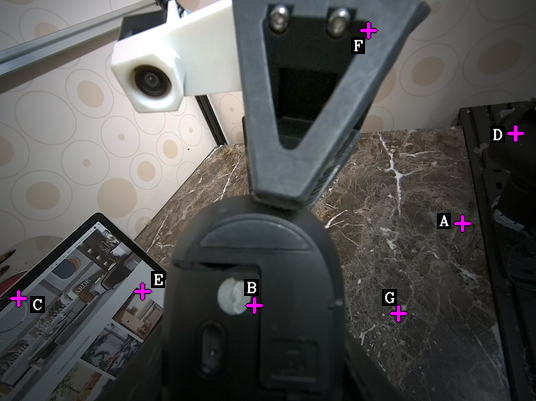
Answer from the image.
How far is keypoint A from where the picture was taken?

About 36.5 centimeters from the camera.

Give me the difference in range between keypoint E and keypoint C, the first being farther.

10.4 centimeters farther.

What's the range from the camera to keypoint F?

Estimated at 7.9 centimeters.

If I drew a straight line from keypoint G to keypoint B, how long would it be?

31.6 centimeters

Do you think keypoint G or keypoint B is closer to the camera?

Keypoint B.

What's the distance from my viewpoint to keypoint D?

About 28.4 centimeters.

